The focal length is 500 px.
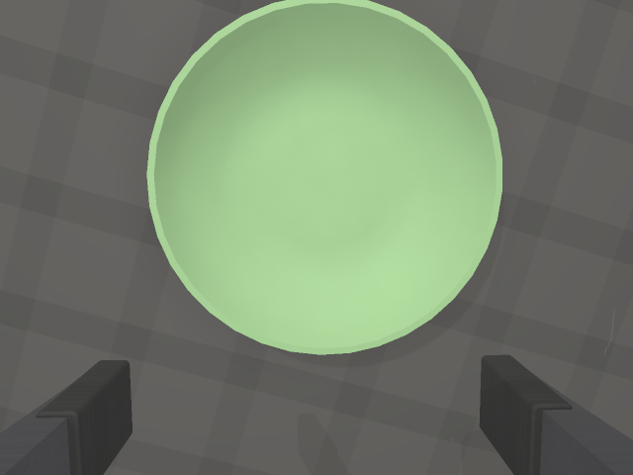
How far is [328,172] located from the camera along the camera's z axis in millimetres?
244

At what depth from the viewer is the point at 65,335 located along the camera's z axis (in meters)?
0.251

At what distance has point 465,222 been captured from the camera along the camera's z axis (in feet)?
0.765

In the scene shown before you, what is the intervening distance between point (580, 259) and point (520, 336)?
0.166 feet

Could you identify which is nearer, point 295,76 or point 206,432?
point 295,76

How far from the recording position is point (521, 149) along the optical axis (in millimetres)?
252

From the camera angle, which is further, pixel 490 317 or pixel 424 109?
pixel 490 317

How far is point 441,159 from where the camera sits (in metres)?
0.239

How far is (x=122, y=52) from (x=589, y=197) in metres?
0.242

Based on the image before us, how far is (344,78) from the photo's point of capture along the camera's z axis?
0.236 metres

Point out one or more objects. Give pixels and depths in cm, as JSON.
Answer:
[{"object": "bowl", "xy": [324, 175], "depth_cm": 24.4}]

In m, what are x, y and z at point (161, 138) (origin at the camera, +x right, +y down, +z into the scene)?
(-0.066, -0.042, 0.213)

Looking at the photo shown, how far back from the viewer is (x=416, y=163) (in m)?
0.244

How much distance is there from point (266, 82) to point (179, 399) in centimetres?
16.4

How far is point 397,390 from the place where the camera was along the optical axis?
0.866ft

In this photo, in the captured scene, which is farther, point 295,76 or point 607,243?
point 607,243

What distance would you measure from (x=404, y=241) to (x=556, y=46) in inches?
4.82

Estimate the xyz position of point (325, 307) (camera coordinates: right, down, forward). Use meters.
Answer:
(0.005, 0.034, 0.242)
